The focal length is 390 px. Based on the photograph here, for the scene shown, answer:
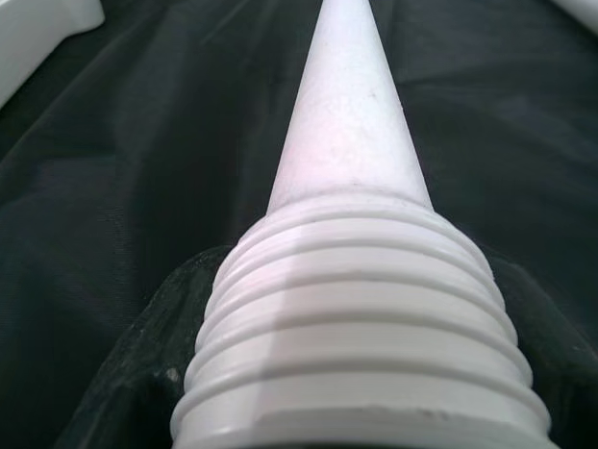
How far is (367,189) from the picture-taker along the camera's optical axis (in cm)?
7.2

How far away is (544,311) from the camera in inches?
2.50

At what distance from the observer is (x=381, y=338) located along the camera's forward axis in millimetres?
52

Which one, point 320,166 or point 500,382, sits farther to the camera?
point 320,166

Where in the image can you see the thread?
(357, 317)

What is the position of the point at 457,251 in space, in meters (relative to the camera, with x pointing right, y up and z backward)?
(0.025, -0.004, -0.061)

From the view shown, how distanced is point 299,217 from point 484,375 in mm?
34

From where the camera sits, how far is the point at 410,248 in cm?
5.8

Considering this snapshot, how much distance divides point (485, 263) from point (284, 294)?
0.04 metres

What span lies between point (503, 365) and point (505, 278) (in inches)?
0.74

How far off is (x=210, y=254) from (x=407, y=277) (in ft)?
0.13

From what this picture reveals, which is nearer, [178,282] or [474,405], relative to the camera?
[474,405]

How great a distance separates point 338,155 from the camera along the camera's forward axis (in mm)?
79

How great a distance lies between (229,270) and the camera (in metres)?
0.07

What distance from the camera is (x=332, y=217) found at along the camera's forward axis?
61 millimetres

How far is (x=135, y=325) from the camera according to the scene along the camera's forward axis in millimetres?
62

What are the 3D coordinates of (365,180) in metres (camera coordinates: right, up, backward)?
(0.013, 0.008, -0.074)
